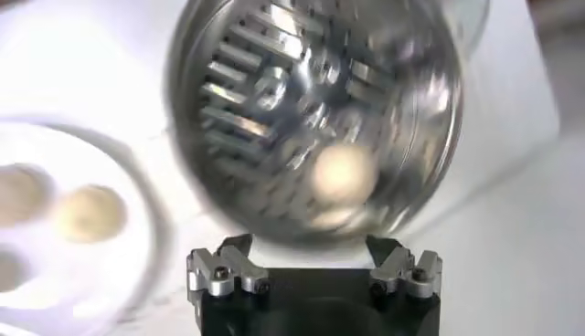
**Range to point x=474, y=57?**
That's 582 millimetres.

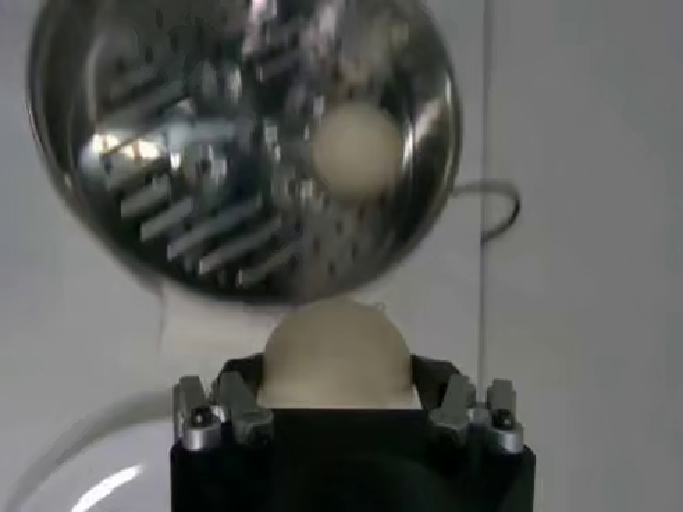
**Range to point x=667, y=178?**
That's 735 millimetres.

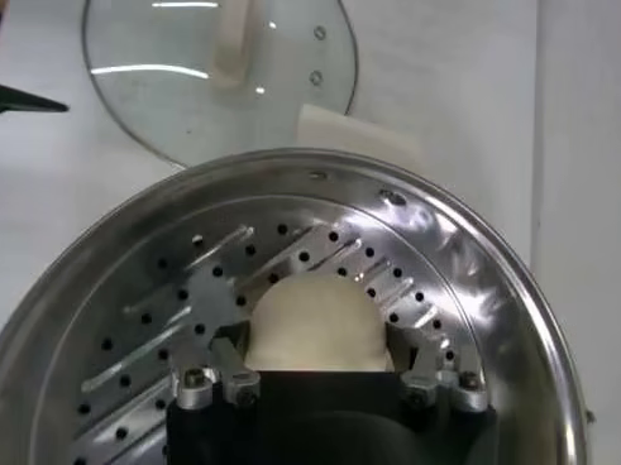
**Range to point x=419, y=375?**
That's 156 millimetres.

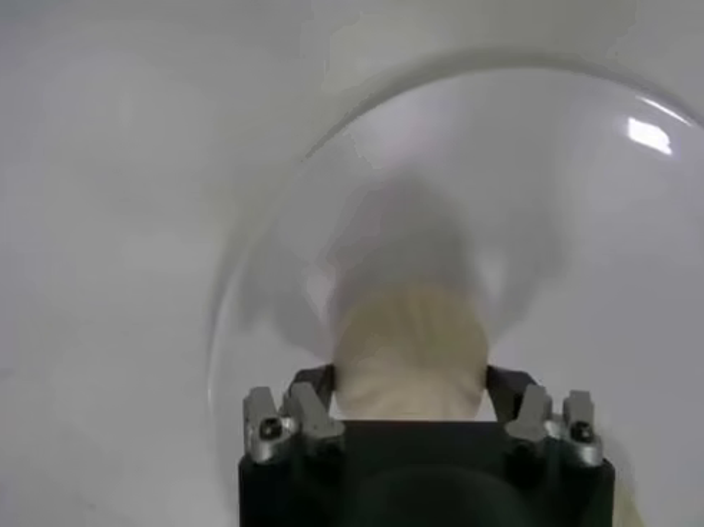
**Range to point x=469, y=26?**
That's 249 millimetres.

